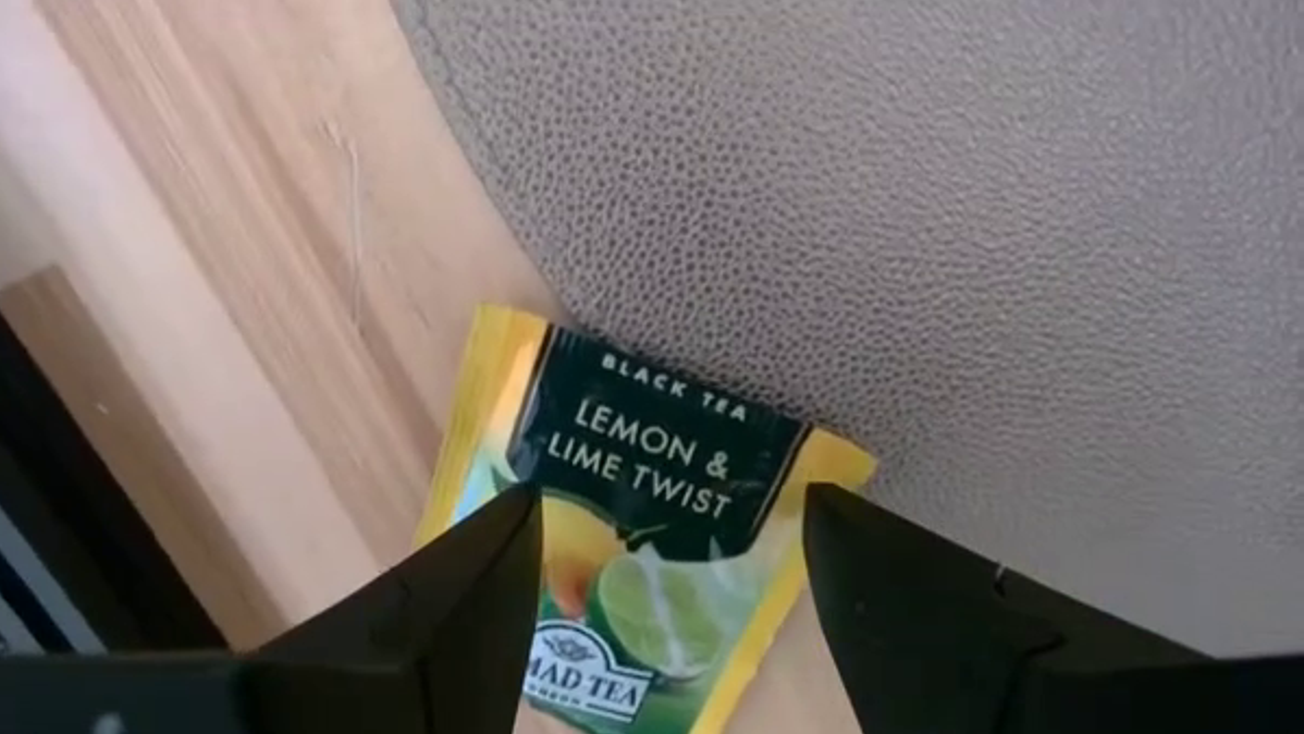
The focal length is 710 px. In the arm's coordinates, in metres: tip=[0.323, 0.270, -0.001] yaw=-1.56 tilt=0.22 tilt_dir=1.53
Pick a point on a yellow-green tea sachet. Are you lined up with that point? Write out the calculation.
Yellow-green tea sachet: at (619, 534)
Where the gripper would land: (678, 519)
Offset right in the picture: about -0.009 m
Offset up in the picture: about -0.003 m
Picture right, in the arm's axes = (cos(yaw), sin(yaw)) = (cos(-1.56), sin(-1.56)) = (0.011, -1.000)
Picture up, in the arm's axes = (-sin(yaw), cos(yaw)) = (1.000, 0.011)
Move = offset right * picture right + offset up * picture up = -0.009 * (0.011, -1.000) + (-0.003) * (1.000, 0.011) = (-0.003, 0.009) m
Goal = tip + move = (0.323, 0.270) + (-0.003, 0.009) = (0.320, 0.279) m
Length of the move = sqrt((-0.003)^2 + 0.009^2) = 0.009 m
Lined up (within 0.02 m)? 0.009 < 0.02, so yes
